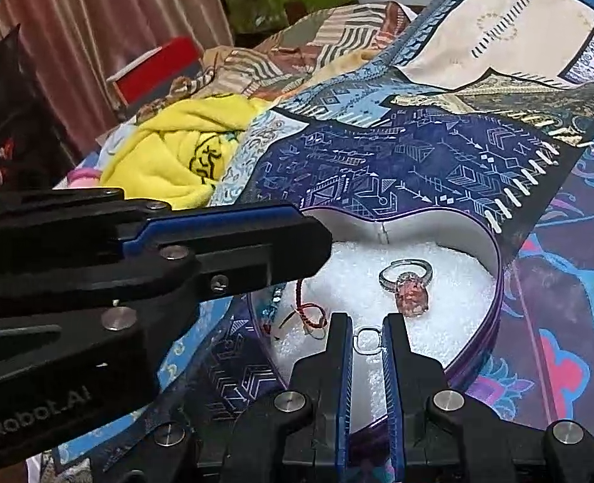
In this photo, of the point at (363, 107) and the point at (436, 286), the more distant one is the point at (363, 107).
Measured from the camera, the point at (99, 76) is 143.5cm away.
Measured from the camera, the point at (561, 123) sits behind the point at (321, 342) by 5.2cm.
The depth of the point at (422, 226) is 15.2cm.
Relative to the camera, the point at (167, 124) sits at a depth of 44.3cm.
